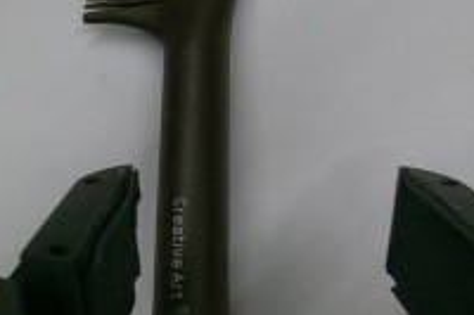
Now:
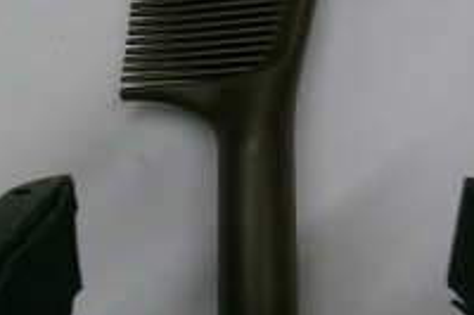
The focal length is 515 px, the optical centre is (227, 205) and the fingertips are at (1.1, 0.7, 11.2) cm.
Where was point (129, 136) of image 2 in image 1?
[91, 58]
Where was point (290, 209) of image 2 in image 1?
[225, 107]
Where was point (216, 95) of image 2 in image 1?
[165, 11]
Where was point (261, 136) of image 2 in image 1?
[201, 41]
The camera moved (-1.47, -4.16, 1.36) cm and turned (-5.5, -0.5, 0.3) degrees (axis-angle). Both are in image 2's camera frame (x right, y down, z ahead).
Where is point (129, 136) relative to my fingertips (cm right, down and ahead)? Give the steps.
Match in image 1: (91, 58)
Lens distortion: small
Corrected for the turn = (91, 58) rotated by (5.5, 0.5, -0.3) degrees = (90, 4)
Parallax in y = 4 - 136 = -132 px
Pixels from centre = 4 - 205 = -201 px
Depth = (focal length * move down - pixels from centre * move ahead) / parallax = (515 * (-4.16) - (-201) * 1.36) / (-132) = (-2142.4 - (-273.36)) / (-132) = -1869.04 / (-132) = 14.2 cm
Right of the camera = (x - centre x) * depth / focal length = (129 - 227) * 14.2 / 515 = -2.7 cm
Down from the camera = (y - centre y) * depth / focal length = (136 - 205) * 14.2 / 515 = -1.9 cm
From the fingertips = (right, down, depth) - fingertips = (-2.7, -1.9, 14.2) - (1.1, 0.7, 11.2) = (-3.8, -2.6, 3.0) cm
If I closed now, would that point be between the fingertips? no
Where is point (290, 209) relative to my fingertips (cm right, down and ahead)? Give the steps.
Match in image 1: (225, 107)
Lens distortion: small
Corrected for the turn = (225, 107) rotated by (5.5, 0.5, -0.3) degrees = (229, 55)
Parallax in y = 55 - 209 = -154 px
Pixels from centre = 55 - 205 = -150 px
Depth = (focal length * move down - pixels from centre * move ahead) / parallax = (515 * (-4.16) - (-150) * 1.36) / (-154) = (-2142.4 - (-204)) / (-154) = -1938.4 / (-154) = 12.6 cm
Right of the camera = (x - centre x) * depth / focal length = (290 - 227) * 12.6 / 515 = 1.5 cm
Down from the camera = (y - centre y) * depth / focal length = (209 - 205) * 12.6 / 515 = 0.1 cm
From the fingertips = (right, down, depth) - fingertips = (1.5, 0.1, 12.6) - (1.1, 0.7, 11.2) = (0.4, -0.6, 1.4) cm
If I closed now, would that point be between the fingertips? maybe
